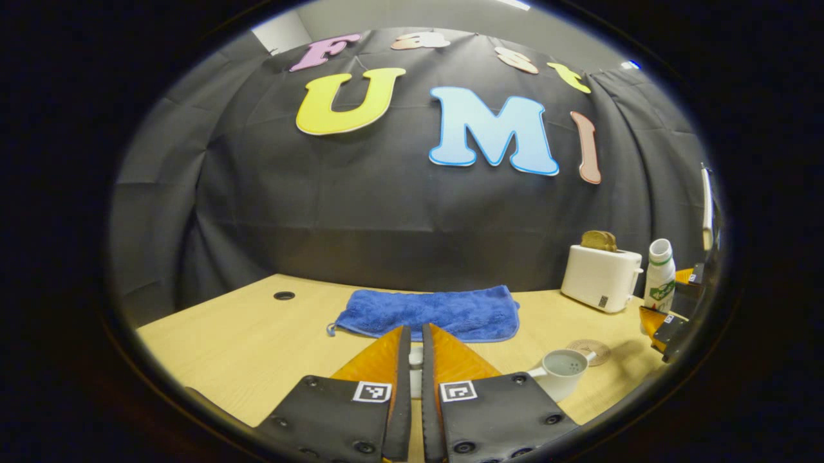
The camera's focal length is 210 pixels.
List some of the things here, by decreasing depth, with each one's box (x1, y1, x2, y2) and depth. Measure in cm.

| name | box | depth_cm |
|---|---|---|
| blue letter M | [429, 87, 559, 176] | 52.0 |
| yellow letter U | [296, 68, 406, 135] | 48.0 |
| blue towel | [327, 286, 520, 343] | 39.1 |

